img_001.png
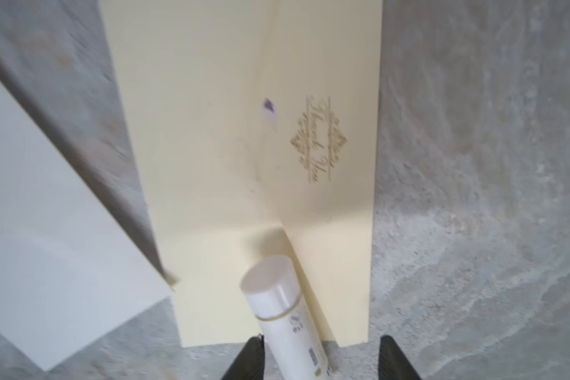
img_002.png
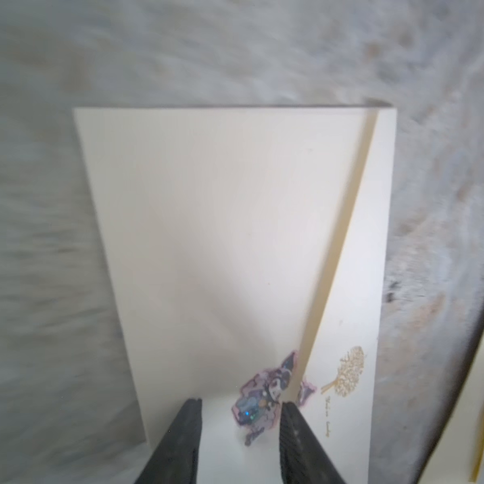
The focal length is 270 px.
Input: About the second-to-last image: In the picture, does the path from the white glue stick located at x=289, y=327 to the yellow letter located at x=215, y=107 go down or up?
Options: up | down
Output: up
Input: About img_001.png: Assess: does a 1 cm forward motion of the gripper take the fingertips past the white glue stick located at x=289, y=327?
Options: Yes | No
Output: No
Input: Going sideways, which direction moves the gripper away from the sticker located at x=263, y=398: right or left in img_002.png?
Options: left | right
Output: left
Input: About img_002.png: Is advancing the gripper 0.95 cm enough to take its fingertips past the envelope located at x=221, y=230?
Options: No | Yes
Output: No
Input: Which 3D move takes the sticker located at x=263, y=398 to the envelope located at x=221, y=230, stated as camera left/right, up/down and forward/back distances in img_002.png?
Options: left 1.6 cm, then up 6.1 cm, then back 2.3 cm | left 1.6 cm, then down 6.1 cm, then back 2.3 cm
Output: left 1.6 cm, then up 6.1 cm, then back 2.3 cm
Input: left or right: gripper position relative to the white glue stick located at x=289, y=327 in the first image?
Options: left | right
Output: right
